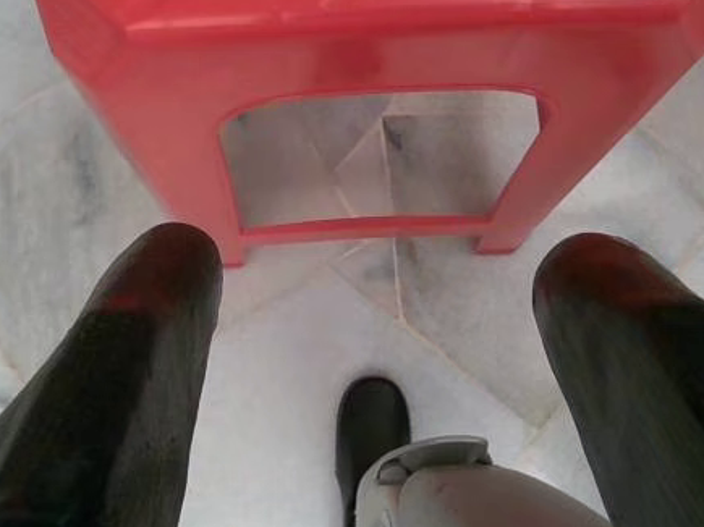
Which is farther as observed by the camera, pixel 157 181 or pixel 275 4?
pixel 157 181

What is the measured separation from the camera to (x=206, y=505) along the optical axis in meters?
0.633

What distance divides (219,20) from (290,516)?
530 mm

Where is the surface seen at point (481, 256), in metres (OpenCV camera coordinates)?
(0.128, -0.007, 0.661)

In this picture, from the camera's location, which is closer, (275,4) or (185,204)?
(275,4)

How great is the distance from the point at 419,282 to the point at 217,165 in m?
0.340

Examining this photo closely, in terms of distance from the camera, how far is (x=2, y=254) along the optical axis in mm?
653

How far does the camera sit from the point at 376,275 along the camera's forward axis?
2.150 feet

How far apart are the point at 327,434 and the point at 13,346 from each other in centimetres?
32.2

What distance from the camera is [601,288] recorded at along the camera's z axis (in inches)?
3.43

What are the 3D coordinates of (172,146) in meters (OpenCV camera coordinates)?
(-0.088, -0.057, 0.320)

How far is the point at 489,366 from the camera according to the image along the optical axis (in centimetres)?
65.1

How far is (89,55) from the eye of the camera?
0.239 m

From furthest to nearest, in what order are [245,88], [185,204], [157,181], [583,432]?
[185,204] > [157,181] > [245,88] > [583,432]

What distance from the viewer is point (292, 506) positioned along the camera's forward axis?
2.080ft

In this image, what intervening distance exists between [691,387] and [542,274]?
0.039 metres

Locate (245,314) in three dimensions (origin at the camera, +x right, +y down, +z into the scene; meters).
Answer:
(-0.106, 0.051, 0.649)

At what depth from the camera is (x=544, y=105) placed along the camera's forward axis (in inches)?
12.11

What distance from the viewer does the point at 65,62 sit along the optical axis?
0.848 ft

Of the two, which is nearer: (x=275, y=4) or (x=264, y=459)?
(x=275, y=4)

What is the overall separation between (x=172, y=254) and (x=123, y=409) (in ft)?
0.112

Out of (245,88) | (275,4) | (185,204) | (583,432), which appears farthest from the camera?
(185,204)

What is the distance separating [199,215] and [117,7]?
9.62 inches
